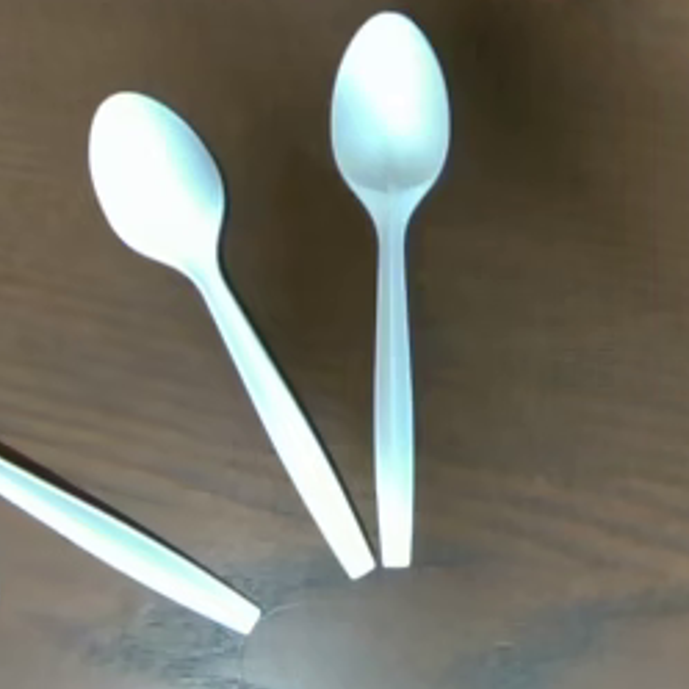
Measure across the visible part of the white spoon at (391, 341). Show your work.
True size ≈ 16.9 cm
Endpoints: (391, 15), (391, 565)
Size in the image = 565 - 15 = 550 px
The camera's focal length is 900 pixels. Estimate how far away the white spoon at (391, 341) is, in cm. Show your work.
Distance = focal length · true size / size in the image = 900 · 16.9 / 550 = 27.7 cm
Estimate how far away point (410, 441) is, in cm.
27.0
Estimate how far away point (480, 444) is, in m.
0.27
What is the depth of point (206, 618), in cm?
25.7
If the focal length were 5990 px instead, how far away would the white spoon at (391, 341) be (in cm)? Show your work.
Distance = focal length · true size / size in the image = 5990 · 16.9 / 550 = 184.1 cm
